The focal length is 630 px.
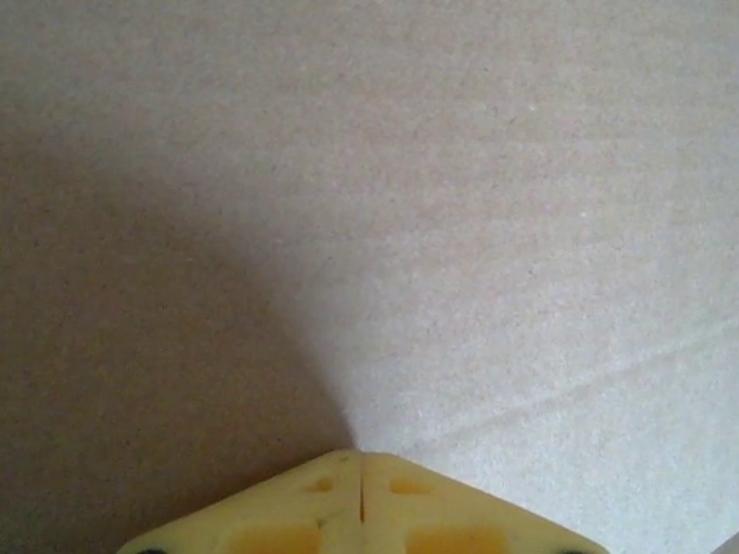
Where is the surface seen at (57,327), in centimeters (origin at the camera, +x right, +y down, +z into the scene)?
(-3.4, 0.6, 6.8)

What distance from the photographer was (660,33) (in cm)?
12.5

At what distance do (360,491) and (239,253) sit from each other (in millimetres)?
33

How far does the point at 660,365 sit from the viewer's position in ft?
0.487

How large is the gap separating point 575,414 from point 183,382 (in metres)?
0.086

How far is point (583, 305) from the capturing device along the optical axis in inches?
4.94

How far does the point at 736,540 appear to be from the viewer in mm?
195

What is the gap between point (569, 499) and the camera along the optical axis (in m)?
0.135

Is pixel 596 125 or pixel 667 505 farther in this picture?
pixel 667 505

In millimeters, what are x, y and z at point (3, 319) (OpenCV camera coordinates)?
(-39, 5, 64)

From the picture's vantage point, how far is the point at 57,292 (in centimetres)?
6.7

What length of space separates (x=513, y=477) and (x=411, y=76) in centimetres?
7.8

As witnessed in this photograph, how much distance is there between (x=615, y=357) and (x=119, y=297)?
10.5 centimetres

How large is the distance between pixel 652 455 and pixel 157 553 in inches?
5.04

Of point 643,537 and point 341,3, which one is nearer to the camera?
point 341,3

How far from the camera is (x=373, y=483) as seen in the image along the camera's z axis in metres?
0.081

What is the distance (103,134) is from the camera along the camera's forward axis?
0.067 m

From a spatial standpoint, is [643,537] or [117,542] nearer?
[117,542]

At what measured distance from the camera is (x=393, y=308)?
96 millimetres

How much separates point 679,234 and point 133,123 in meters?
0.123

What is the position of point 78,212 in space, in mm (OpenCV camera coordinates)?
(-32, -7, 67)

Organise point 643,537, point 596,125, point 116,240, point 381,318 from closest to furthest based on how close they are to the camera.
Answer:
point 116,240
point 381,318
point 596,125
point 643,537

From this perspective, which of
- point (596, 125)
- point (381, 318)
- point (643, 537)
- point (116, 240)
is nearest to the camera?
point (116, 240)
